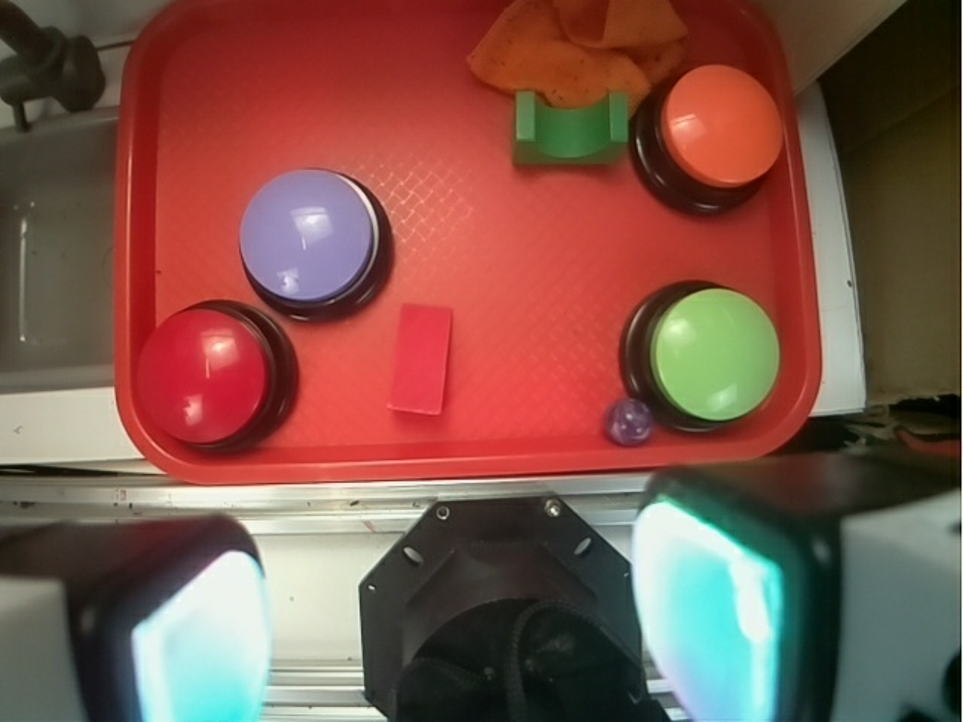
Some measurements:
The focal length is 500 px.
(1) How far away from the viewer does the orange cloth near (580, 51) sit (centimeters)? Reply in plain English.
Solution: The z-distance from the camera to the orange cloth near (580, 51) is 28 cm.
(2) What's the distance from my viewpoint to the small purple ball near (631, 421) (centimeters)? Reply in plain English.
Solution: The small purple ball near (631, 421) sits 27 cm from the camera.
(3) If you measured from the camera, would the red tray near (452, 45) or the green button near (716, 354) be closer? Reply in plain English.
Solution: From the camera's viewpoint, the closer of the red tray near (452, 45) and the green button near (716, 354) is the green button.
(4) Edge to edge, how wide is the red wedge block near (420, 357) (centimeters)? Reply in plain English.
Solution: The physical width of the red wedge block near (420, 357) comes out to 3 cm.
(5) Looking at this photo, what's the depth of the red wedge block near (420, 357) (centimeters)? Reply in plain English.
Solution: From the viewpoint of this photo, the red wedge block near (420, 357) is 27 cm away.
